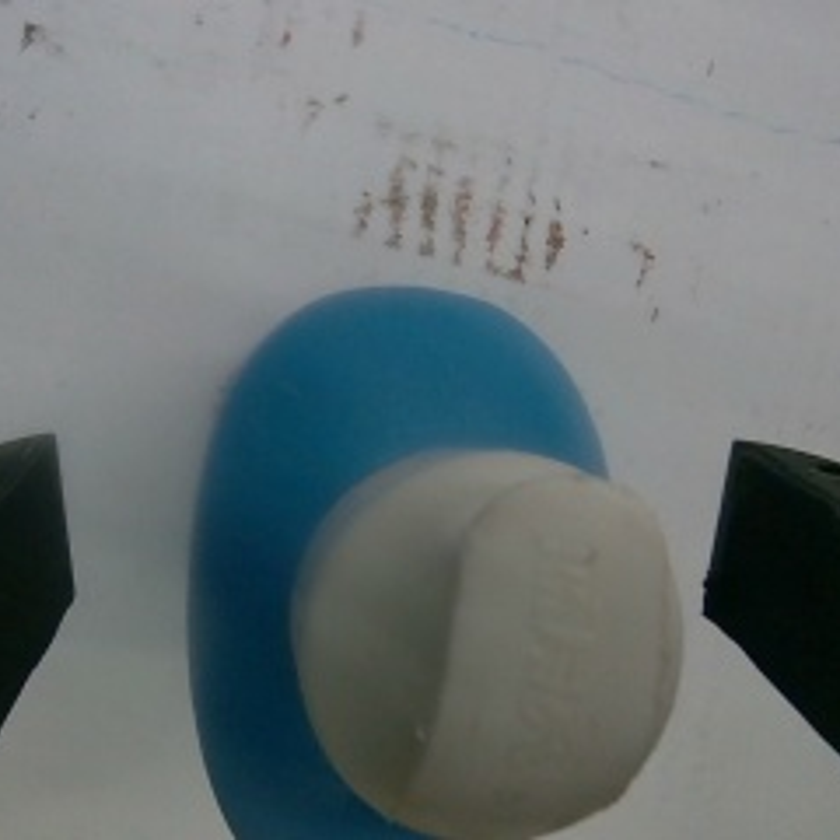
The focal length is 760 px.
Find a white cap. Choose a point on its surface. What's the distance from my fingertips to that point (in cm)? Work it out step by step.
Where the fingertips would meet: pixel (376, 471), depth: about 11.4 cm
White cap: pixel (488, 628), depth: about 5.2 cm
Ahead = object depth - fingertip depth = 5.2 - 11.4 = -6.2 cm
Right of the fingertips: about 0.3 cm
Down from the fingertips: about 0.7 cm
Distance = sqrt(ahead^2 + right^2 + down^2) = sqrt((-6.2)^2 + 0.3^2 + 0.7^2) = 6.2 cm
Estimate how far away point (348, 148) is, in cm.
24.8
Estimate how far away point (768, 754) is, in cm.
27.3
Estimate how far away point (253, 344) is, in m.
0.245
